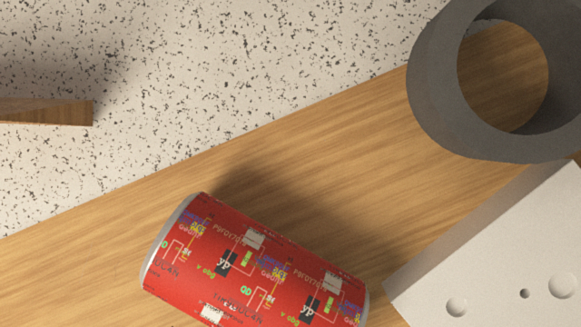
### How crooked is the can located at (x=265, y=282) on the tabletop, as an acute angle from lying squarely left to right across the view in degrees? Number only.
29

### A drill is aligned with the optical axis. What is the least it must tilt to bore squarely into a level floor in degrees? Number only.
4

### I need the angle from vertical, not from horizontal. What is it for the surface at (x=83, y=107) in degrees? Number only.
0

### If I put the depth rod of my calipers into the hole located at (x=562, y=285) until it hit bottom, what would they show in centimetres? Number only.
0.4

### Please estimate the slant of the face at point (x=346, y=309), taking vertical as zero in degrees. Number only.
48

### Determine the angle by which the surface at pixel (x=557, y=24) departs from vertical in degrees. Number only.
0

